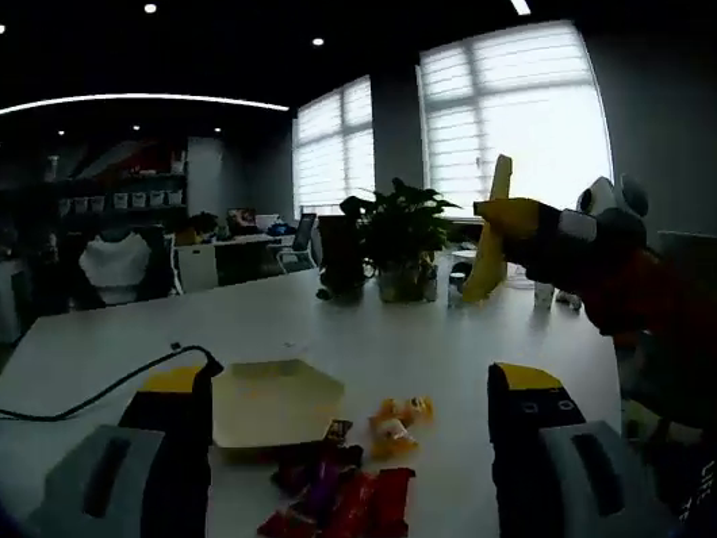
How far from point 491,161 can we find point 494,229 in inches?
89.60

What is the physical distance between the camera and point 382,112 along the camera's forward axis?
2658mm

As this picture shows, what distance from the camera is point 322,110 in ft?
11.019

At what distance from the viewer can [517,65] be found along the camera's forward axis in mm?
1614

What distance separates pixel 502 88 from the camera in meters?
1.784

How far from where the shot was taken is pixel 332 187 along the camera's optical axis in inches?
136.80

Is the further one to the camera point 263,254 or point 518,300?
point 263,254

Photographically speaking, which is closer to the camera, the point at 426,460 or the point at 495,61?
the point at 426,460

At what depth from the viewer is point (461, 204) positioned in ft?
7.635

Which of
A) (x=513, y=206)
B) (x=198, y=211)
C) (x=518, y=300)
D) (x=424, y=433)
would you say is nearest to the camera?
(x=513, y=206)

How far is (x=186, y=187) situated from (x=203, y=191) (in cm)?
33.7

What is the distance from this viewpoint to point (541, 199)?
183.4 cm

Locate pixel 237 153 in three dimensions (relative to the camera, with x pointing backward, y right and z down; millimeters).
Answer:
(-4598, -2244, -2104)

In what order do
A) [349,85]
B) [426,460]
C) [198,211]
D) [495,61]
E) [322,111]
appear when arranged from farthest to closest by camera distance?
[198,211], [322,111], [349,85], [495,61], [426,460]

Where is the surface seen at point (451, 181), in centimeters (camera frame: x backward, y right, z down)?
(-234.8, 82.9, -76.2)

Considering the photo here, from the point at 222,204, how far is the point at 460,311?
15.554ft

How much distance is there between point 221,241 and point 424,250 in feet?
7.846

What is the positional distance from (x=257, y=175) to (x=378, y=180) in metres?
2.840

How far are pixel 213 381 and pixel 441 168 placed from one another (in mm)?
2487

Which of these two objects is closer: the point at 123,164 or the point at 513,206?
the point at 513,206

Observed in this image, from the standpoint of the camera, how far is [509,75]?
1698mm

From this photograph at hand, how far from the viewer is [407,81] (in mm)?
2357

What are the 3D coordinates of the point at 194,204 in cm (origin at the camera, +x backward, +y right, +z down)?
(-405.7, -272.5, -101.7)
